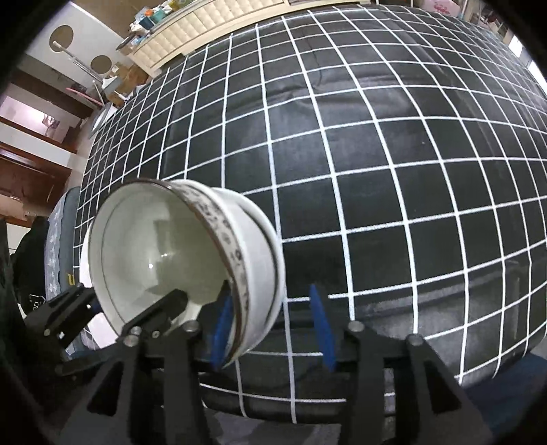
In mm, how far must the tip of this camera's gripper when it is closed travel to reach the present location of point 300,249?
49

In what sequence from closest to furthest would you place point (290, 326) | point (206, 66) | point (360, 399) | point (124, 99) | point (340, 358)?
1. point (360, 399)
2. point (340, 358)
3. point (290, 326)
4. point (206, 66)
5. point (124, 99)

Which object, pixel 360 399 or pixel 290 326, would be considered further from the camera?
pixel 290 326

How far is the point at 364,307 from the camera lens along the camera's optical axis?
143 mm

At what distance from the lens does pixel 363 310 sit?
14.3 cm

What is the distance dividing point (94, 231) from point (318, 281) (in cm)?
16.7

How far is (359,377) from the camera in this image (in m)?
0.050

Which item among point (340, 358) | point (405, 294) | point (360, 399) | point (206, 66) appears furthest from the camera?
point (206, 66)

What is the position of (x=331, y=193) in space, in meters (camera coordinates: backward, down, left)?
(-0.166, -0.032, -0.047)

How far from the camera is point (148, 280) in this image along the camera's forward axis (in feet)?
0.446

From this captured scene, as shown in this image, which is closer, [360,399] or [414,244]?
[360,399]

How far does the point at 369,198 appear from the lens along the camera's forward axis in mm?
156

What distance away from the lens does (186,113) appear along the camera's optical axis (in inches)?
9.76

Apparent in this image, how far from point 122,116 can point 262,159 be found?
43.7 cm

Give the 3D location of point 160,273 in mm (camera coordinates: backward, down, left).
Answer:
(-140, 31, 87)

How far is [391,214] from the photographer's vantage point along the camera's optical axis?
14.8 centimetres

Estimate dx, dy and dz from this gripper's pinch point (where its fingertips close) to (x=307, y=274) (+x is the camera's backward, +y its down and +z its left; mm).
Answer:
(-34, -3, -25)

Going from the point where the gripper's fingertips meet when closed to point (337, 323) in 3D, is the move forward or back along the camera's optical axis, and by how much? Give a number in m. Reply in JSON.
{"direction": "back", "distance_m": 0.048}

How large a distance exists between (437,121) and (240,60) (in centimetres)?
28.2

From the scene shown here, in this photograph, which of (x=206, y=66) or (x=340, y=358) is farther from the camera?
(x=206, y=66)

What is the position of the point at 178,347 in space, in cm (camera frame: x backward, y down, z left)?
(-6.2, 4.2, 3.5)

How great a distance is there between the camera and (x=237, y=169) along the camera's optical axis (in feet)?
0.657

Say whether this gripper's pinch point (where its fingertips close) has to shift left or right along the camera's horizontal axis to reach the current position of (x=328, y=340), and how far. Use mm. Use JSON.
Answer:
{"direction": "right", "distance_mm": 21}

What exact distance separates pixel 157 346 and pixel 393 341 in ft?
0.318

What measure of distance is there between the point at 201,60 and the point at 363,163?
35.9 centimetres

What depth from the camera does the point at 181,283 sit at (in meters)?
0.144

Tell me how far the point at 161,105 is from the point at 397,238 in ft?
1.311
